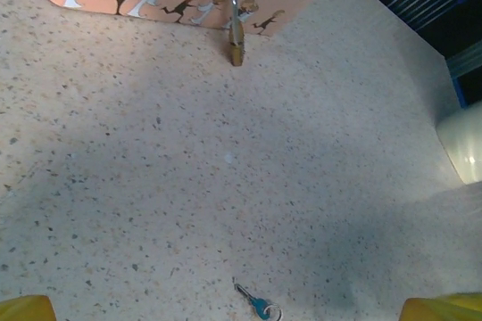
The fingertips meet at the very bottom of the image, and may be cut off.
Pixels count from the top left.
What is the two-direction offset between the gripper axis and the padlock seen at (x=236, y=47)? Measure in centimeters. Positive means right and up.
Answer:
[0.8, 4.5]
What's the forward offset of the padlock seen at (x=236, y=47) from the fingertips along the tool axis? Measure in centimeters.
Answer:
25.7
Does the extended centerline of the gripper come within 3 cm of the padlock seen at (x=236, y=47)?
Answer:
No.
